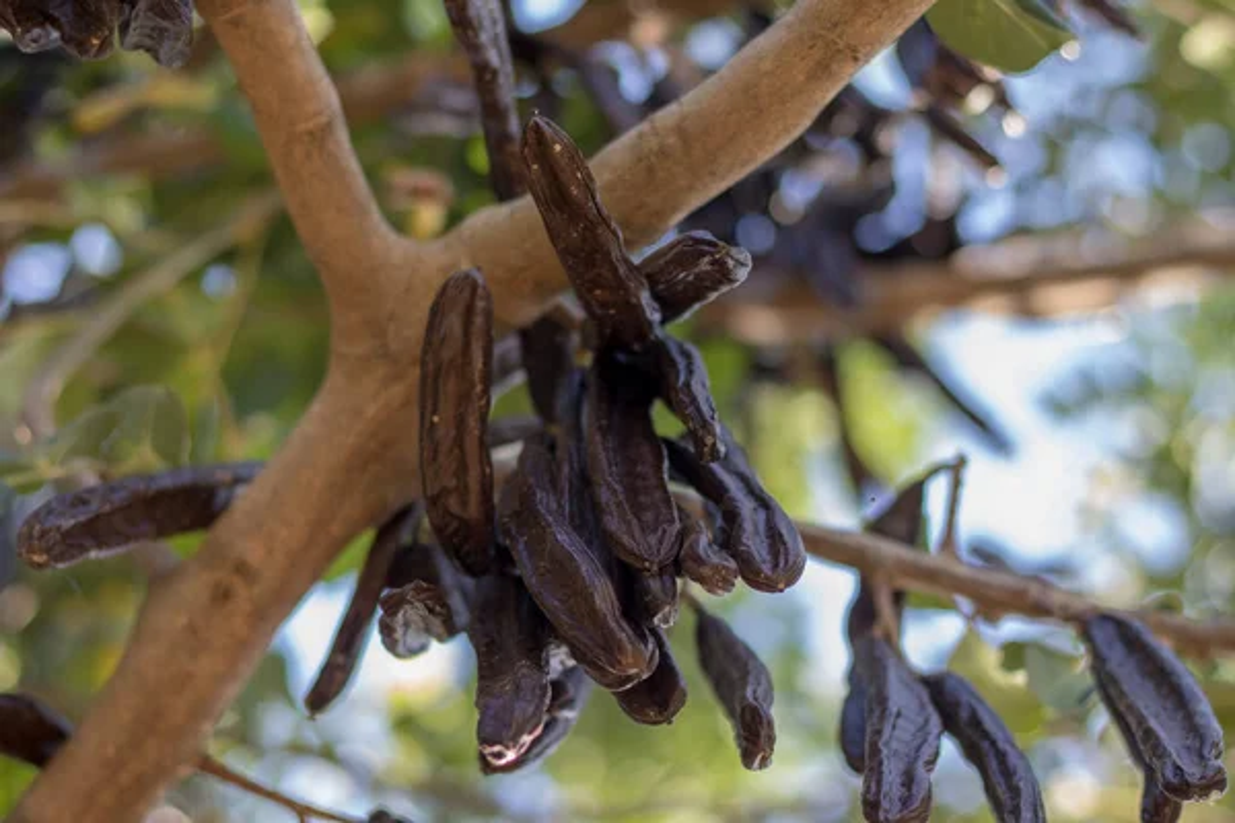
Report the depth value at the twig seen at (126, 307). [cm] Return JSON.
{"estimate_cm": 122.9}
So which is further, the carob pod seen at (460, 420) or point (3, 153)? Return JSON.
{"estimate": "point (3, 153)"}
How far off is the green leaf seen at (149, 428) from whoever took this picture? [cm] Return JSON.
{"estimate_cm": 99.4}
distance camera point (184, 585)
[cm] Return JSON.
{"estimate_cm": 89.8}
